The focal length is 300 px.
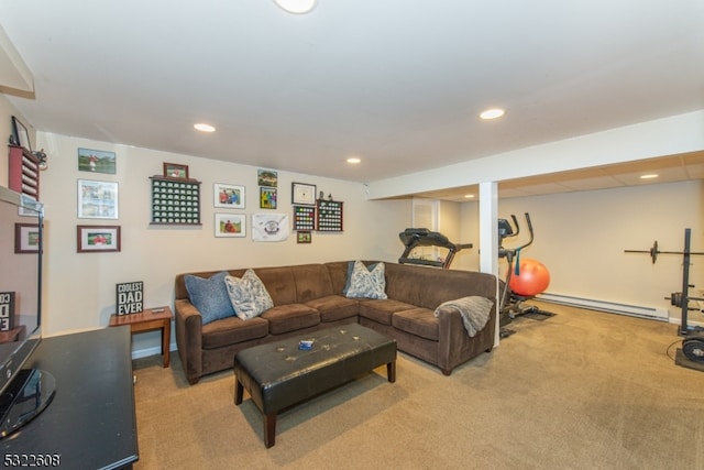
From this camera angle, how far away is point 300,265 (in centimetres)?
407

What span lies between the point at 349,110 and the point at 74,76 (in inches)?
62.5

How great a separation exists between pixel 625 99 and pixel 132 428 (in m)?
3.04

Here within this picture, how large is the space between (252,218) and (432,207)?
12.9ft

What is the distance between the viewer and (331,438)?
1.92 metres

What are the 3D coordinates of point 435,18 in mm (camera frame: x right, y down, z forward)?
(335, -874, 1198)

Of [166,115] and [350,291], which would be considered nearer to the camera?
[166,115]

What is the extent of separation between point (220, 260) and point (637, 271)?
627cm

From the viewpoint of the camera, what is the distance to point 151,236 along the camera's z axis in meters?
3.16

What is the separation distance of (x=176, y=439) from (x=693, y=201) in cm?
678

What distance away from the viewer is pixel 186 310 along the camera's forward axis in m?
2.74

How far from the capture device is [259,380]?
1.94m

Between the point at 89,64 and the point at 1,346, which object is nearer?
the point at 1,346

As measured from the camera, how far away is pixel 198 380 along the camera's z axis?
2633mm

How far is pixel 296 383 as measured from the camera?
1987mm

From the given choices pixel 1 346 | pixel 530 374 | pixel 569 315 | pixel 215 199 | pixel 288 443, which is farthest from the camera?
pixel 569 315

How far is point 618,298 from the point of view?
4.92 m

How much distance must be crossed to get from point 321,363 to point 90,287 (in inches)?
96.3

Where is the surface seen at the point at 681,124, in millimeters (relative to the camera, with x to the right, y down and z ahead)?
(2393, -799, 2158)

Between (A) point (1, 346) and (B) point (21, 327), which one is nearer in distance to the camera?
(A) point (1, 346)

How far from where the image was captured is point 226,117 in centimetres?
223

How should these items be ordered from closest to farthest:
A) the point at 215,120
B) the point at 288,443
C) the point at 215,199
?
the point at 288,443
the point at 215,120
the point at 215,199

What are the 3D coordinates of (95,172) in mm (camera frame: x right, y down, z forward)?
(-2475, -604, 2863)
